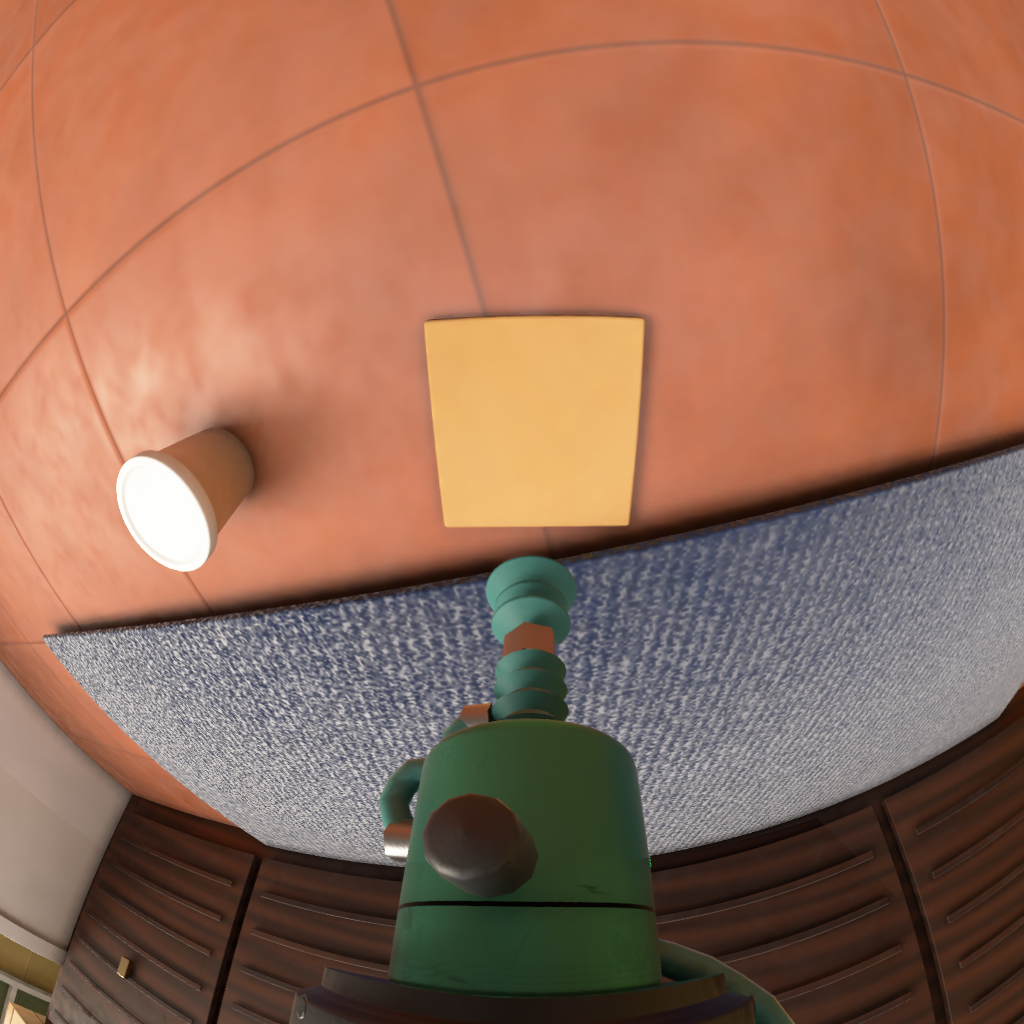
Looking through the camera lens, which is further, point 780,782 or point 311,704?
point 780,782

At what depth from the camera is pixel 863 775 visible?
43.4 centimetres

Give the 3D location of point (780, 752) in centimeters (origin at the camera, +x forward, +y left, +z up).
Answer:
(37.0, -28.2, -25.2)

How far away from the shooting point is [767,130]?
149 mm

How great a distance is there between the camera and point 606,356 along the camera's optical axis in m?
0.21

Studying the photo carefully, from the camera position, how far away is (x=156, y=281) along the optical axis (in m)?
0.20

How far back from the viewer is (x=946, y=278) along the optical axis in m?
0.17

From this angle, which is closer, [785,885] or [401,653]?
[401,653]

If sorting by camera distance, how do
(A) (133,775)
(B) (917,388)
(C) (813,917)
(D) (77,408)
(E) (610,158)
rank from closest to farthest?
(E) (610,158), (B) (917,388), (D) (77,408), (C) (813,917), (A) (133,775)

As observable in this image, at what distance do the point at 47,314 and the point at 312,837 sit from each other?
0.78 meters

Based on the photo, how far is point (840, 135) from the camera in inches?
5.52

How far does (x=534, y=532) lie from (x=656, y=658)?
0.12m

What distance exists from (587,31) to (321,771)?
2.101 ft

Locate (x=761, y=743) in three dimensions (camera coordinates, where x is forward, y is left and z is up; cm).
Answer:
(35.7, -24.5, -22.7)

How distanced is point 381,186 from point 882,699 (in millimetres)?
599

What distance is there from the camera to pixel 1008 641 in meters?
0.30

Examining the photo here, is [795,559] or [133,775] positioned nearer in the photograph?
[795,559]

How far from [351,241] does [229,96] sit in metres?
0.13

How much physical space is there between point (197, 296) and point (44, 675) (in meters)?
0.87

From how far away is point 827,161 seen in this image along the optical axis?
0.495 feet

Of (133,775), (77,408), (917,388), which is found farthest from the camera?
(133,775)

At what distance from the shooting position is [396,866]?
1.970ft

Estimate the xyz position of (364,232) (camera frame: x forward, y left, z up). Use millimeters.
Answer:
(190, 75, 141)
